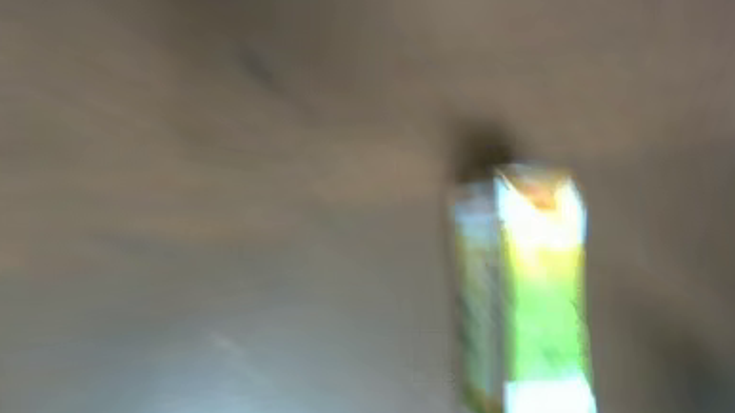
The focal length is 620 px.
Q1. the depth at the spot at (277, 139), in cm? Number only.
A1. 30.7

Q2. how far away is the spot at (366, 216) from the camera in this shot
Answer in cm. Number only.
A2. 31.5

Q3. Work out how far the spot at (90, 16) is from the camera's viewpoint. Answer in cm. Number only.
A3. 28.9

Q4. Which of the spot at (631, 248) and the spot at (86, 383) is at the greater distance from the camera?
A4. spot at (631, 248)

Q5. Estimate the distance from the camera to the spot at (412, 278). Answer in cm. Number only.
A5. 31.9

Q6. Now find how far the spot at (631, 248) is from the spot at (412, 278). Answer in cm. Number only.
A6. 12.2

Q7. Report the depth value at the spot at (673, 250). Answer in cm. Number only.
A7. 35.7

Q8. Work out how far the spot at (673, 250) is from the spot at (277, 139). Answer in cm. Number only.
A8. 22.1

